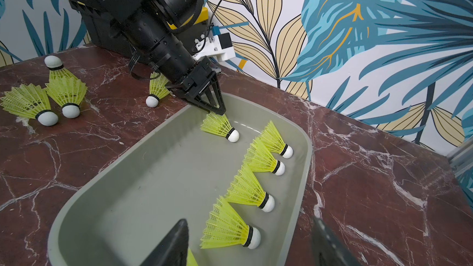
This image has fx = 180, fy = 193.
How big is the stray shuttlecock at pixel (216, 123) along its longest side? 7.6 cm
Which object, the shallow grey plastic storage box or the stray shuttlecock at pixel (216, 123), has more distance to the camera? the stray shuttlecock
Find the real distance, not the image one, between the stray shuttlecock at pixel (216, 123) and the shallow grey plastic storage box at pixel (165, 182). 13.9 cm
